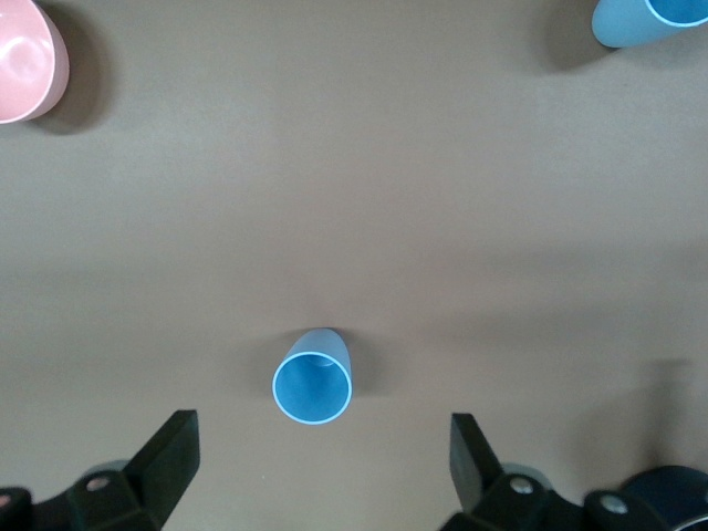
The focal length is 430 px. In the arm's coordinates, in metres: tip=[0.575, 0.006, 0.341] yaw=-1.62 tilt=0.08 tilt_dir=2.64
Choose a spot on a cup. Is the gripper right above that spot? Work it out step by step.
Cup: pixel (313, 376)
Where the gripper would land: (354, 263)
Offset right in the image ≈ -0.049 m
Offset up in the image ≈ -0.130 m
Image right, in the arm's axes = (cos(yaw), sin(yaw)) = (cos(-1.62), sin(-1.62)) = (-0.049, -0.999)
Image up, in the arm's axes = (-sin(yaw), cos(yaw)) = (0.999, -0.049)
Move = offset right * image right + offset up * image up = -0.049 * (-0.049, -0.999) + (-0.130) * (0.999, -0.049) = (-0.127, 0.055) m
Goal = tip + move = (0.575, 0.006) + (-0.127, 0.055) = (0.448, 0.061) m
Distance to move = sqrt((-0.127)^2 + 0.055^2) = 0.138 m
Lined up (within 0.02 m)? 0.138 >= 0.02, so no
